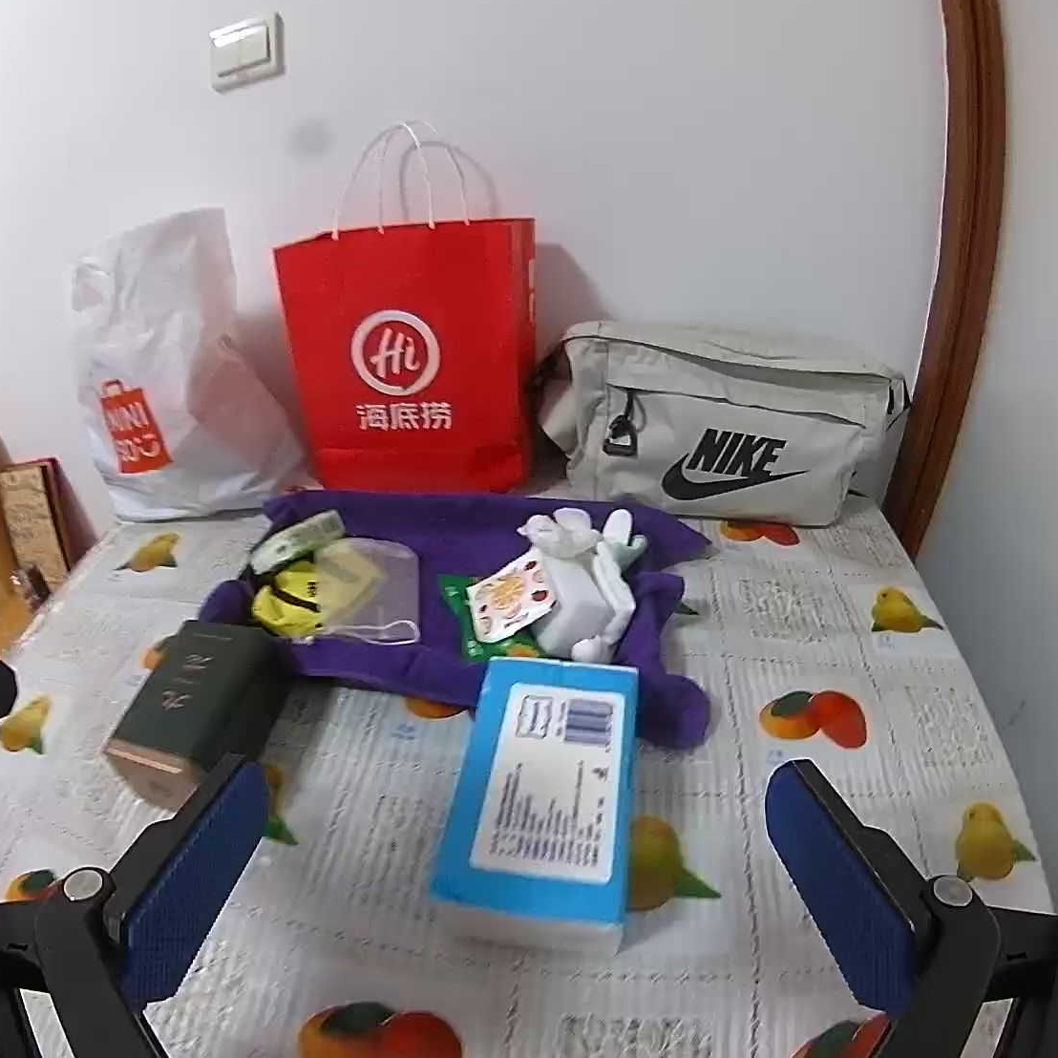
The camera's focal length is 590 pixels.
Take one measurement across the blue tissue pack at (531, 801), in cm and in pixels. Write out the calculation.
True size ≈ 8.7 cm
Edge pixels: (455, 794), (631, 812)
Size in pixels = √((631 − 455)² + (812 − 794)²) = 177 px
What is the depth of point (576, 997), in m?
0.244
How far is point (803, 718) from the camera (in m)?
0.373
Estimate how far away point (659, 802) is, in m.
0.335
